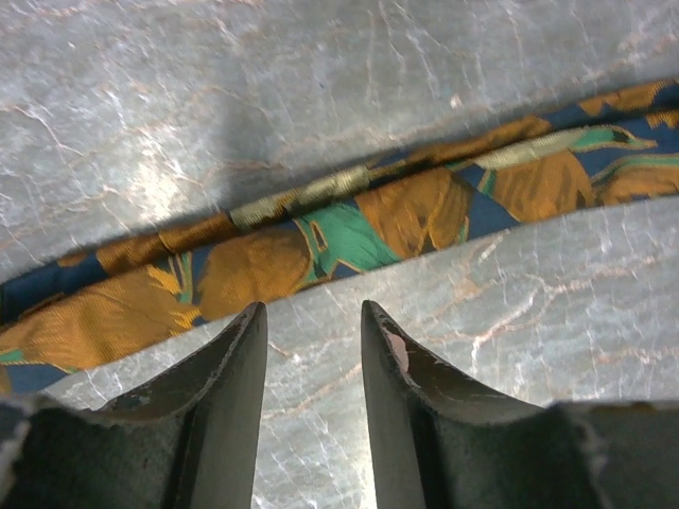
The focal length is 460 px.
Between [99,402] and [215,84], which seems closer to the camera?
[215,84]

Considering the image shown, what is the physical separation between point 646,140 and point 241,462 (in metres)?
0.18

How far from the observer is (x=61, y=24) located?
0.457 ft

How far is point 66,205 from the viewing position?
15.7cm

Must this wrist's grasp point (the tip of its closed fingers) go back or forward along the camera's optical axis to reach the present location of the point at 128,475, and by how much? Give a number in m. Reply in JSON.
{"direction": "back", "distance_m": 0.102}

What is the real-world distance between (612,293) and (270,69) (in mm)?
179

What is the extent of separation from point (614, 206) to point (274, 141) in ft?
0.48

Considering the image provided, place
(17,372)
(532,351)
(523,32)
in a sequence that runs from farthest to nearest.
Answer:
(532,351), (523,32), (17,372)

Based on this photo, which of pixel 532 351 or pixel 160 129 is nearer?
pixel 160 129

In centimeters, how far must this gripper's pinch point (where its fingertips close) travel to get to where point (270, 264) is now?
2.4

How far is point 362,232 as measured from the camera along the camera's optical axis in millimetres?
165

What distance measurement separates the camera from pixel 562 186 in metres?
0.18

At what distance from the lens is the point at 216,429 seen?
0.07 m

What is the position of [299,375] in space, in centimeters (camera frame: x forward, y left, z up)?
(19.8, 1.7, -5.3)

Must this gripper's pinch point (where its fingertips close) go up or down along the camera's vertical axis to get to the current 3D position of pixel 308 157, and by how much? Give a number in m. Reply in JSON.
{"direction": "up", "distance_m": 0.055}

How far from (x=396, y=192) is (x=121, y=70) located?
0.332 feet

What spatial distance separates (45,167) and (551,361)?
0.745 ft

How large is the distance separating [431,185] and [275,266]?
0.06 m

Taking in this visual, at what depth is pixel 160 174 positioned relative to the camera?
0.524ft

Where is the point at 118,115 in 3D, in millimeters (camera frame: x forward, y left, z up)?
(151, 75, 47)

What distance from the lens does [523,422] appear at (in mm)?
39

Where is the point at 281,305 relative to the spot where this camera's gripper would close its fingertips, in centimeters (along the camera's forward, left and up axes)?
(3.6, 1.5, -0.2)

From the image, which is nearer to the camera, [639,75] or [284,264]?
[284,264]

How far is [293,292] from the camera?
0.17 meters

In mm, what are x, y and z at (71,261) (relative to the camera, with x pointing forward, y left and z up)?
(158, 96, -3)

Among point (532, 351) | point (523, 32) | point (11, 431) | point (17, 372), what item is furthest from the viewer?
point (532, 351)

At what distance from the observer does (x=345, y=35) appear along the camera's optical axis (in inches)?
6.16
